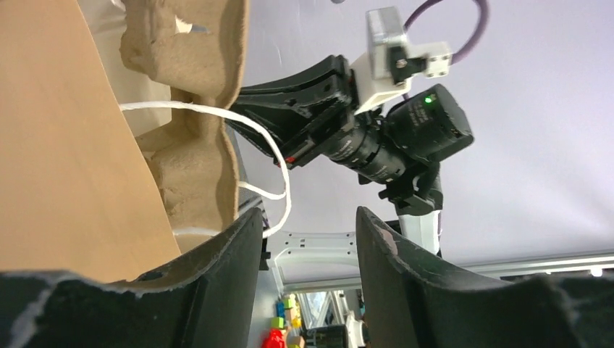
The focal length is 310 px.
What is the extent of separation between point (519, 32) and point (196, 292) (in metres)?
0.832

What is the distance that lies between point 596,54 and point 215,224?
0.833m

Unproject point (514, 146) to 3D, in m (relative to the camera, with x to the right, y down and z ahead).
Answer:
(0.463, -0.066, 0.709)

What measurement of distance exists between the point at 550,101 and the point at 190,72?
30.80 inches

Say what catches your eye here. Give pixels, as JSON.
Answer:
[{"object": "white handle cord", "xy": [279, 196]}]

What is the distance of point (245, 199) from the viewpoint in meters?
0.843

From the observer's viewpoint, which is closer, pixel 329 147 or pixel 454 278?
pixel 454 278

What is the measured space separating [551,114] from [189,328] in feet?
2.778

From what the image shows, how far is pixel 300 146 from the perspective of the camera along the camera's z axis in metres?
0.283

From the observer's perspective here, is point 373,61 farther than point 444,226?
No

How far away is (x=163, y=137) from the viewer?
211 mm

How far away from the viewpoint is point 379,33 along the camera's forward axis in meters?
0.226

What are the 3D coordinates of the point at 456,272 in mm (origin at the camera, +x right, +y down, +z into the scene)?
(35, 23, 74)

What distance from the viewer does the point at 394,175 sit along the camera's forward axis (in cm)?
34.5

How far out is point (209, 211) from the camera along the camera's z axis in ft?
0.721

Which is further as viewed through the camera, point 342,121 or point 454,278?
point 342,121

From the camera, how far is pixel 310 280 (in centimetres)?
92.3

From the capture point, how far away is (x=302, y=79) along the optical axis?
27.3 centimetres
